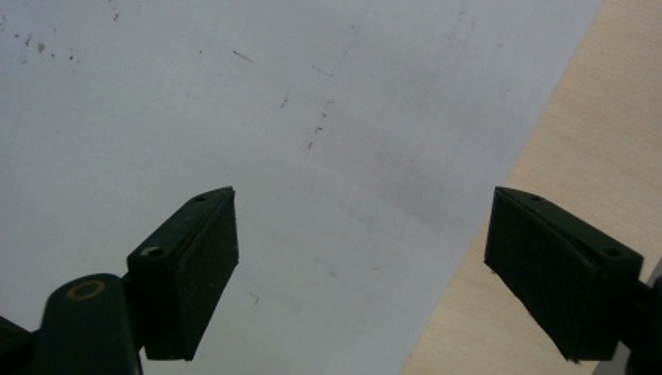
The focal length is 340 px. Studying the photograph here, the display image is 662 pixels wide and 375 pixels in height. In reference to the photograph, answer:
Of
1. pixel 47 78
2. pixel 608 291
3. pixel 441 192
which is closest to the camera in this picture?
pixel 608 291

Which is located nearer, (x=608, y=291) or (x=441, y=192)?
(x=608, y=291)

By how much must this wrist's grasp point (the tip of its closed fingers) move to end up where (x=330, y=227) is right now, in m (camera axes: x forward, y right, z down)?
(0.103, -0.009, 0.019)

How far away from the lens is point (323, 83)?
21.1 centimetres

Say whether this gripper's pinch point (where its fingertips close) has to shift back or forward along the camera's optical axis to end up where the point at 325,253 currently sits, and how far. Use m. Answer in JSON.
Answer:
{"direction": "forward", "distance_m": 0.104}

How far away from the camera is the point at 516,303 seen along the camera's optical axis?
0.743 feet

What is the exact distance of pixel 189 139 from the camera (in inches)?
8.69

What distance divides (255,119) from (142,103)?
0.253ft

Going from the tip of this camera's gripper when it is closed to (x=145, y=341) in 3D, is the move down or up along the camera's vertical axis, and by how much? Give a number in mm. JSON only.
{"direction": "down", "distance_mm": 25}

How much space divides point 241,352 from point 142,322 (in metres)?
0.178

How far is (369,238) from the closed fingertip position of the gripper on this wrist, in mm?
105

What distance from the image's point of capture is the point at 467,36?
202mm

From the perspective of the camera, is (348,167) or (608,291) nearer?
(608,291)

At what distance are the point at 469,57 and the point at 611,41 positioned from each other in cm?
9.5

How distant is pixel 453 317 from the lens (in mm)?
230

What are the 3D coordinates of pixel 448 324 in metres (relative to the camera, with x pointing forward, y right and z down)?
(0.230, 0.081, 0.093)

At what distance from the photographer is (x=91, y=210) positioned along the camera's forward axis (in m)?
0.230

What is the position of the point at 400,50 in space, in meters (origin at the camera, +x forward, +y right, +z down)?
(0.206, 0.043, -0.083)

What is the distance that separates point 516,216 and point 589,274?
0.025 meters

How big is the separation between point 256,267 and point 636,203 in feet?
0.812

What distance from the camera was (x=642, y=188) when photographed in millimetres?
215

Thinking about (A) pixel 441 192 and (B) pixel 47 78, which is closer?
(A) pixel 441 192

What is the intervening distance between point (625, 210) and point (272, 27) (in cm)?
25.4

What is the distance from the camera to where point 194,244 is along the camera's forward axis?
0.239ft

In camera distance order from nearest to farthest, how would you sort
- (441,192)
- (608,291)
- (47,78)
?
(608,291)
(441,192)
(47,78)

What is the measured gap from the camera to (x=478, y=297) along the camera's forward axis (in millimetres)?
228

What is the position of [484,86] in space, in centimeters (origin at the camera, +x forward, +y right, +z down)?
(20.3, 9.3, -6.0)
